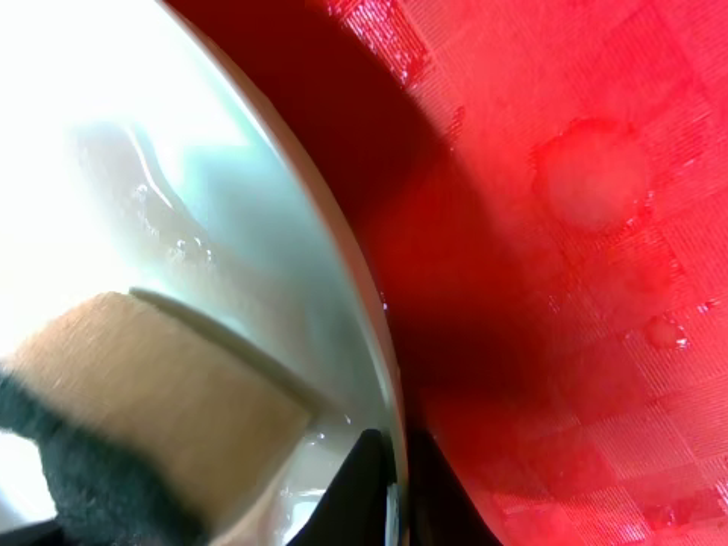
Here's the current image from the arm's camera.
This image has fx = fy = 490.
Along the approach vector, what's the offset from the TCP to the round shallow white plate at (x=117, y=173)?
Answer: approximately 1.0 in
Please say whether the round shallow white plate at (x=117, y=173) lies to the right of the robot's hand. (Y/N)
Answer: N
